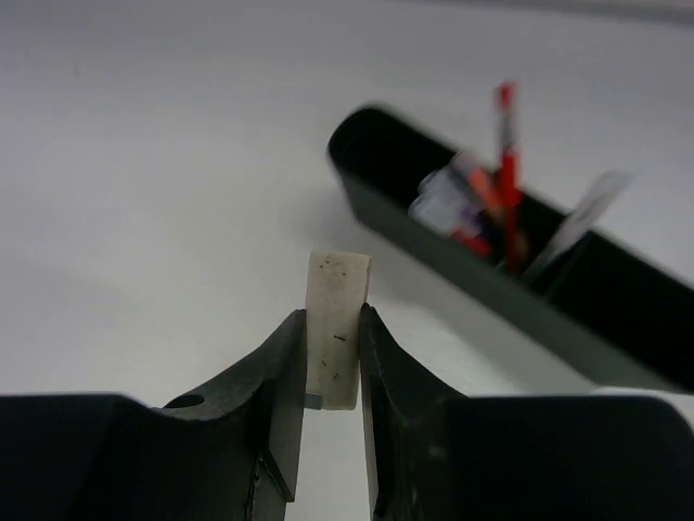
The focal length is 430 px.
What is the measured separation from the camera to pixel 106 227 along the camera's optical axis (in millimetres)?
383

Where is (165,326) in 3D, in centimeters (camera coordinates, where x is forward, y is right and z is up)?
(34.9, -15.0, -5.1)

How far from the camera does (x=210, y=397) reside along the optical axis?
7.7 cm

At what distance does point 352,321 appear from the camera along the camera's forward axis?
14.6 centimetres

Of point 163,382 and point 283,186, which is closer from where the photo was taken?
point 163,382

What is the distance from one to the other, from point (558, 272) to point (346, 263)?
0.520ft

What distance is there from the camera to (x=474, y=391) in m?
0.31

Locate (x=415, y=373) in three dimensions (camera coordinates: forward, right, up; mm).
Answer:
(91, 14, -23)

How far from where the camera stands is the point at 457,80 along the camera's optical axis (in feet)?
1.27

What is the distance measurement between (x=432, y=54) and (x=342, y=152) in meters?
0.19

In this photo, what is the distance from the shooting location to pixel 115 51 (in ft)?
1.46

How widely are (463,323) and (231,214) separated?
8.42 inches

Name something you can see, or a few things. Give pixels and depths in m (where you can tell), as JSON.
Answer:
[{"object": "red pen", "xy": [506, 152], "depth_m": 0.222}, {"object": "small white eraser", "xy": [337, 331], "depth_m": 0.147}, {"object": "long black tray", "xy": [477, 255]}]

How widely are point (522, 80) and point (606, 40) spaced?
3.41 inches

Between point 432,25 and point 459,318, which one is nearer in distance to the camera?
point 459,318

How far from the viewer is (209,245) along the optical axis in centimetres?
36.6

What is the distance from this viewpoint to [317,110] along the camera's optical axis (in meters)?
0.39

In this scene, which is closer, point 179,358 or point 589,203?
point 589,203
